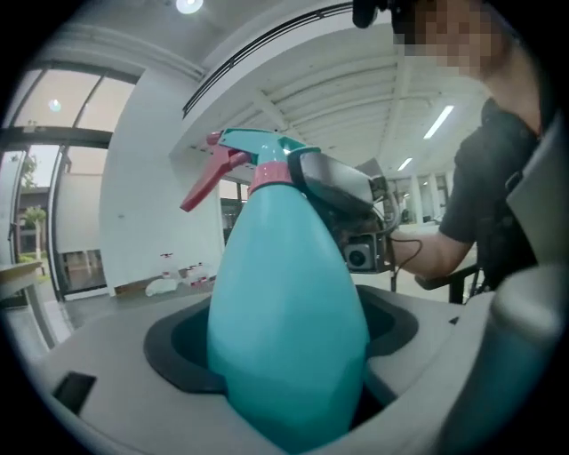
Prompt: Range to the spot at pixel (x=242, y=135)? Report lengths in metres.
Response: 0.128 m.

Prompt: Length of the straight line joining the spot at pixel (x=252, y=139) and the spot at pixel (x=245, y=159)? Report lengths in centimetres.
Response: 2.3 cm.

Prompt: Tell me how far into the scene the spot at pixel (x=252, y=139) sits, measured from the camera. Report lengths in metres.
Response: 0.121 m.

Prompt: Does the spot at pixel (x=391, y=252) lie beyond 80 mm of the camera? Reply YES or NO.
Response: YES.

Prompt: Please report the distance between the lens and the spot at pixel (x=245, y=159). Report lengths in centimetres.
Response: 12.4 cm.

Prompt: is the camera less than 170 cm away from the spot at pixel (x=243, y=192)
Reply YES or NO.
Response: NO.

